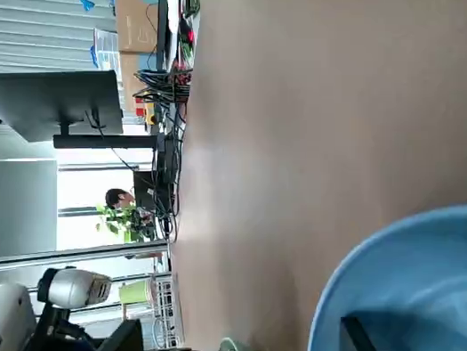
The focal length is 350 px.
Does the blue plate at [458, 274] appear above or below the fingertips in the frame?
above
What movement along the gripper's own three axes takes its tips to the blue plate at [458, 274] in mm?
right by 70 mm, then up by 38 mm, then back by 44 mm
